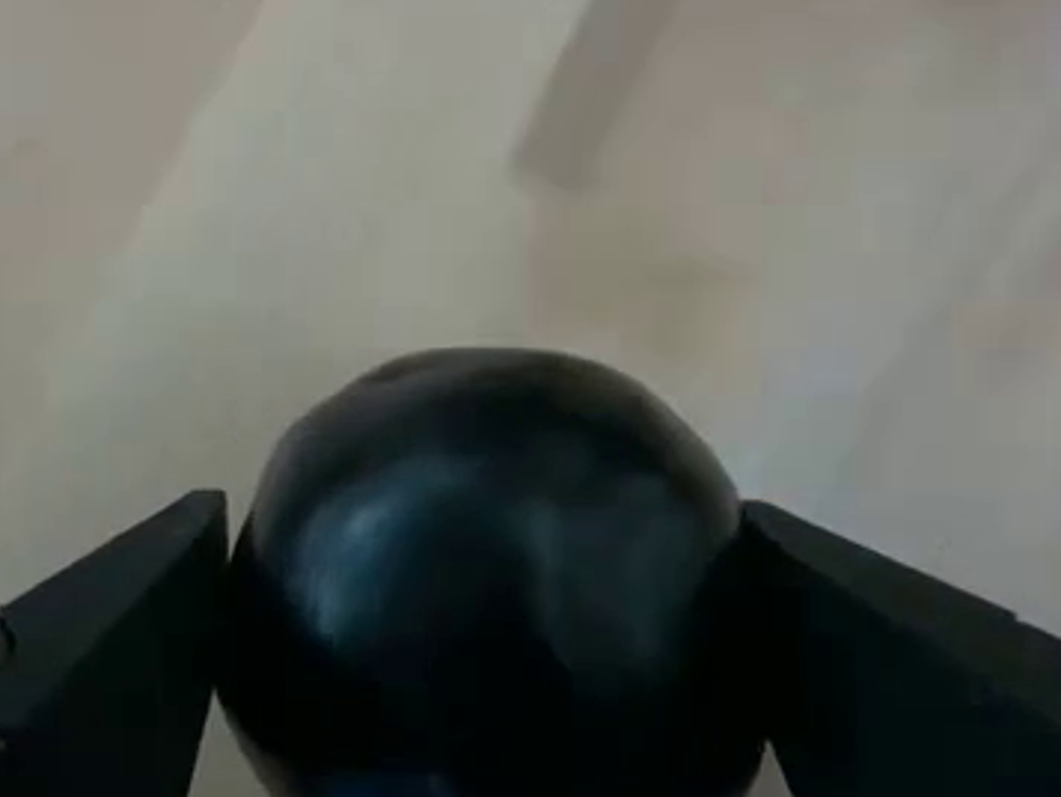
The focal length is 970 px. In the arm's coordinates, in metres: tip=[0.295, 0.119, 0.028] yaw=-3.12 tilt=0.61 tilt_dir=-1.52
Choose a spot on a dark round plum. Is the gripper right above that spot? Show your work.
Dark round plum: pixel (485, 614)
Where the gripper would land: (477, 536)
Error right in the image ≈ -0.001 m
Error up in the image ≈ -0.009 m
Image right, in the arm's axes = (cos(yaw), sin(yaw)) = (cos(-3.12), sin(-3.12)) = (-1.000, -0.022)
Image up, in the arm's axes = (-sin(yaw), cos(yaw)) = (0.022, -1.000)
Move = error right × image right + error up × image up = -0.001 × (-1.000, -0.022) + (-0.009) × (0.022, -1.000) = (0.001, 0.009) m
Target = tip + move = (0.295, 0.119) + (0.001, 0.009) = (0.296, 0.128) m
Distance to move = √(0.001² + 0.009²) = 0.009 m
Lined up (within 0.02 m)? 0.009 < 0.02, so yes
